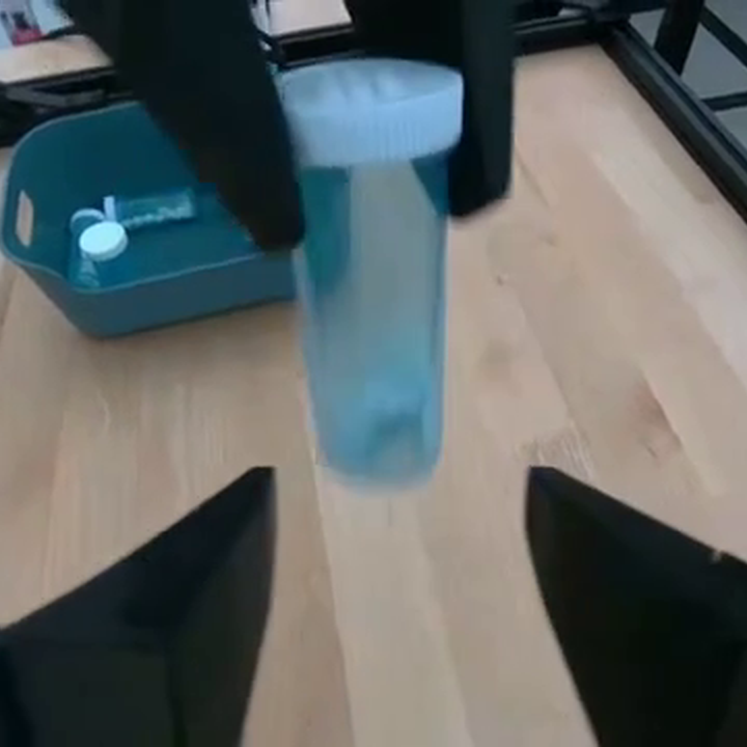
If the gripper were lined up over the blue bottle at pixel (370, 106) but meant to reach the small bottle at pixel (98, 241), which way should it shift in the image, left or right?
left
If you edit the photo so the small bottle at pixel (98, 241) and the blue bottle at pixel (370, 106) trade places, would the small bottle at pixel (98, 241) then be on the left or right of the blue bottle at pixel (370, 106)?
right
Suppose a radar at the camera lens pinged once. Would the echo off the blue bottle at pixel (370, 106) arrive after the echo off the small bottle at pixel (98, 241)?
no
